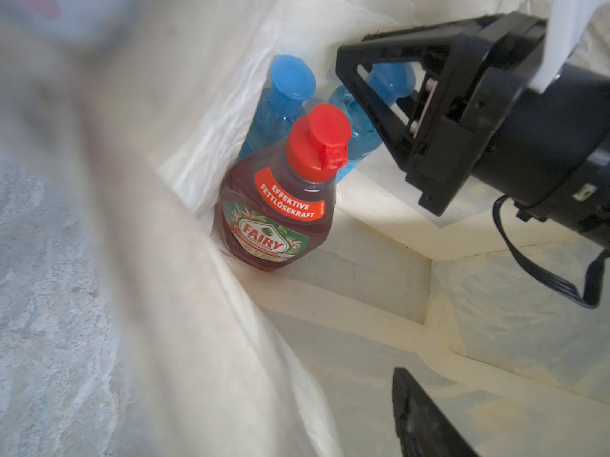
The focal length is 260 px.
How far does the camera sit from the blue bottle located at (281, 99)? Report lengths in cm. -> 16.9
Based on this photo, what's the distance between the spot at (41, 282) and the spot at (562, 108)? Report lengths in cm. -> 36.6
Given 10cm, is the red dish soap bottle located at (279, 214) nearer the camera than that? Write 1 for yes and 0 for no. -> 0
distance from camera to the spot at (41, 282)? Report lengths in cm. -> 23.1
